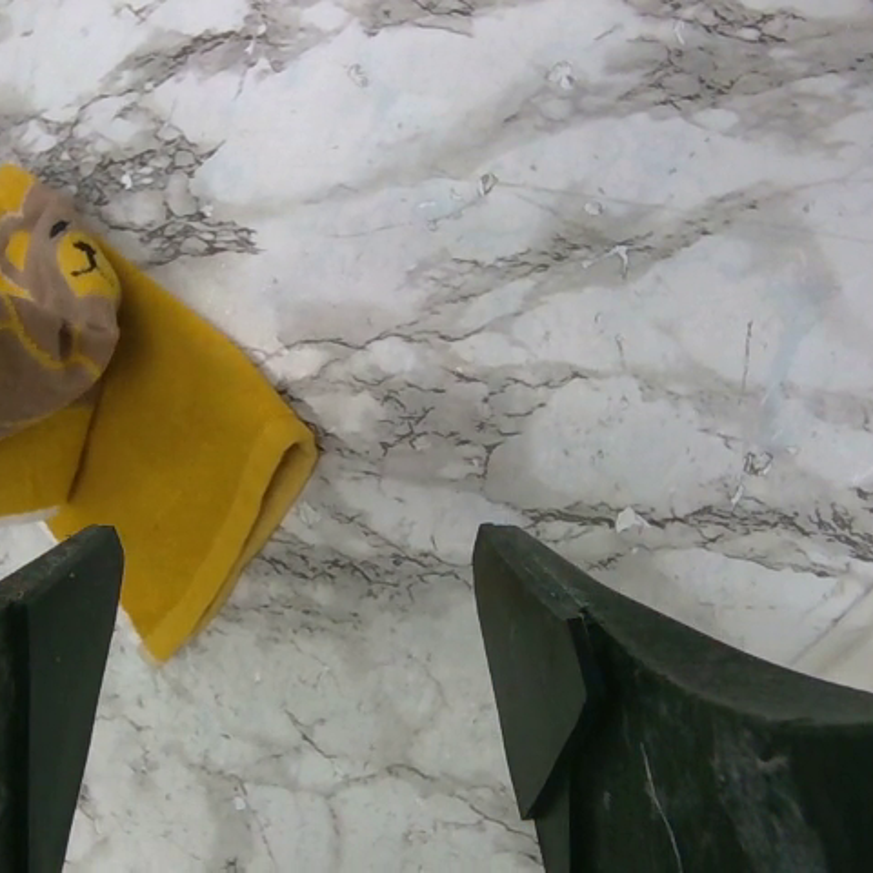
Query: The yellow towel at (166, 453) is on the left or the right of the end effector?
Result: left
Query: How far does the camera sit from the yellow towel at (166, 453)?
Result: 35 cm
